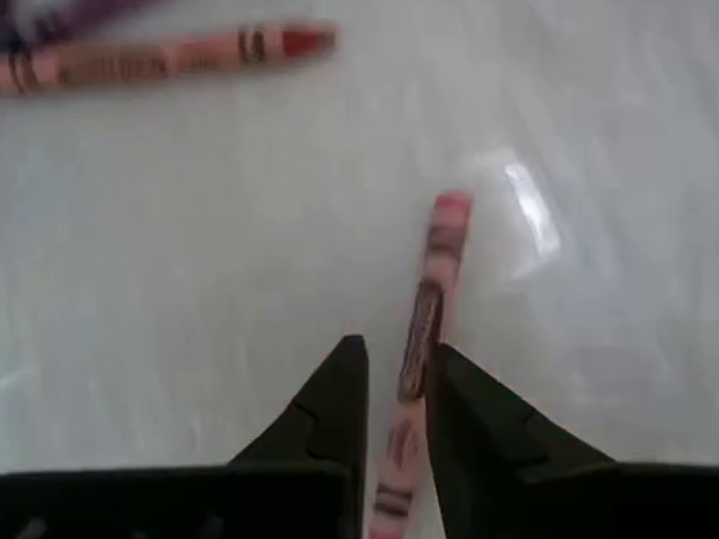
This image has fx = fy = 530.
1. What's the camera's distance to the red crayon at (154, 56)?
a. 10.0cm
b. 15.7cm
b
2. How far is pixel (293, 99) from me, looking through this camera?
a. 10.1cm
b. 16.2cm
b
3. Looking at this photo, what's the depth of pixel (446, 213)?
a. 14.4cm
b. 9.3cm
a
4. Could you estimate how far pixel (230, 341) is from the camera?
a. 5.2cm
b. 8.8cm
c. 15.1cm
c
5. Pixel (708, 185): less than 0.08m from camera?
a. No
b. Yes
a
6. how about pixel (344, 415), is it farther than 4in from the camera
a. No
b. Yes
a
